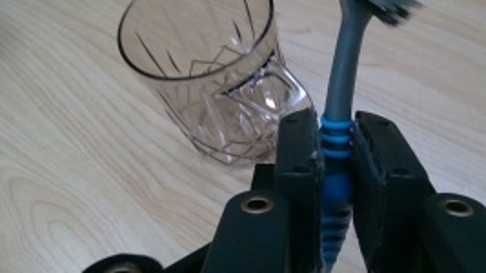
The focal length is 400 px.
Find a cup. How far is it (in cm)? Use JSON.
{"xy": [199, 31], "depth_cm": 23.7}
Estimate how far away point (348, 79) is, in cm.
9.3
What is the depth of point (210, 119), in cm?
20.1
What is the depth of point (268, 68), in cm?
18.8
